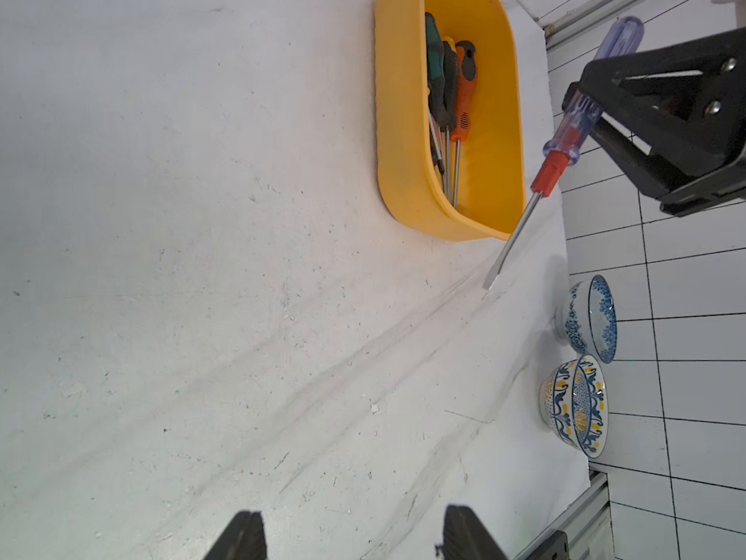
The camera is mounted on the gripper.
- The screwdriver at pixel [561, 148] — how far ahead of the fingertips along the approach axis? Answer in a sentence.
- Counting only the direction the gripper points, the screwdriver at pixel [561, 148] is ahead of the jaw tips by 15.7 cm.
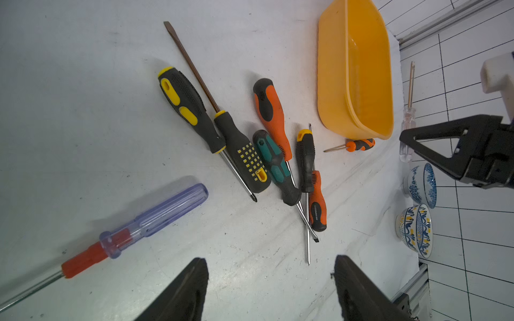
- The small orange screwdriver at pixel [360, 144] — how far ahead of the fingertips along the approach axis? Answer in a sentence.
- Counting only the direction the gripper points, the small orange screwdriver at pixel [360, 144] is ahead of the jaw tips by 27.1 cm.
